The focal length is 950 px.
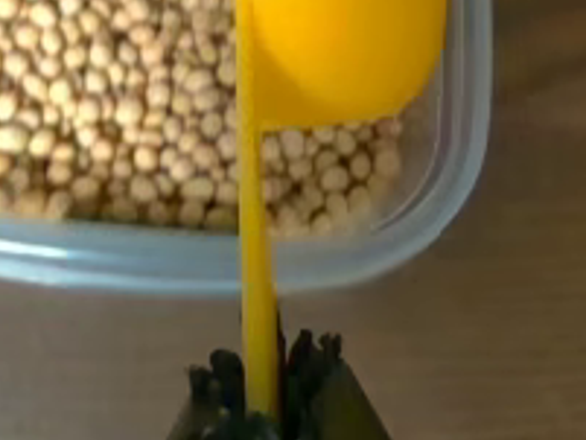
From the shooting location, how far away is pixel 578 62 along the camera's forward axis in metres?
0.31

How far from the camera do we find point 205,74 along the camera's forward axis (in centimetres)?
24.1

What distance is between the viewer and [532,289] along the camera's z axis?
0.30m

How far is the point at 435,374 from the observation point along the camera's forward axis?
289 mm

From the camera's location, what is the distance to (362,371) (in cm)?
28.5

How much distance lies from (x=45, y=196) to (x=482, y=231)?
5.46 inches

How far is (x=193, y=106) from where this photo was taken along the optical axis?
23.9 cm

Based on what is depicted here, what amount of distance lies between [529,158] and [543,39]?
4.1 cm

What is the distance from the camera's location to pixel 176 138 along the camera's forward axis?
0.23 m

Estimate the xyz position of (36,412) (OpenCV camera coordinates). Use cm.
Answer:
(-7.1, 5.3, 26.6)

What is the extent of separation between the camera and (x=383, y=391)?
28.5 centimetres

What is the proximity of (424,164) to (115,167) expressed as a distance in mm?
75

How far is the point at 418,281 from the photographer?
0.29 meters

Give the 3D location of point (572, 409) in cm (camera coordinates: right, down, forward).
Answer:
(8.3, 5.5, 29.5)

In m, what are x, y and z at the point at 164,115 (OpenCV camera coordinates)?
(-0.033, -0.027, 0.237)
